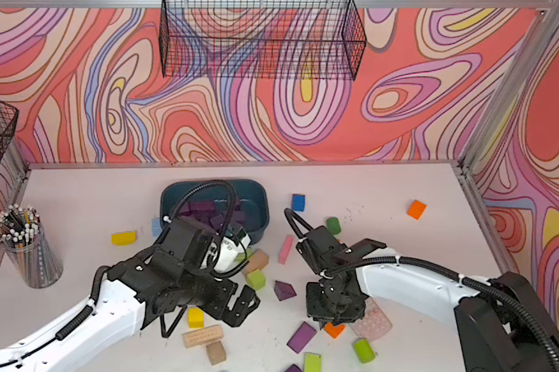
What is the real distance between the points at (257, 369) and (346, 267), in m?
0.327
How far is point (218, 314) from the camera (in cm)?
72.3
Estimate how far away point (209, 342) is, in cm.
91.1
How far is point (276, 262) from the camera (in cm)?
104.1
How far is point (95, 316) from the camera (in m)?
0.524
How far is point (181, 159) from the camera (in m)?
1.262
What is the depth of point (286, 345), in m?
0.917
